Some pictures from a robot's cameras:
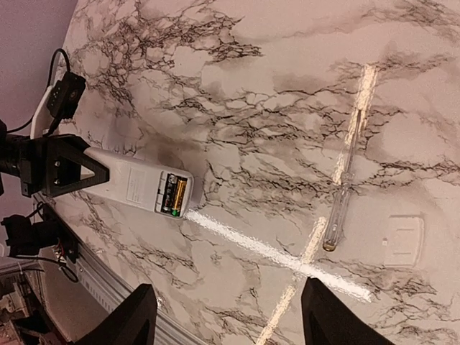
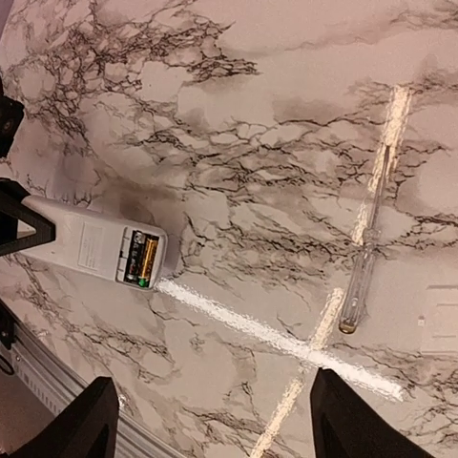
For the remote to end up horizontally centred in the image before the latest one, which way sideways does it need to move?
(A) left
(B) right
B
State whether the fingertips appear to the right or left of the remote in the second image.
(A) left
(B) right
B
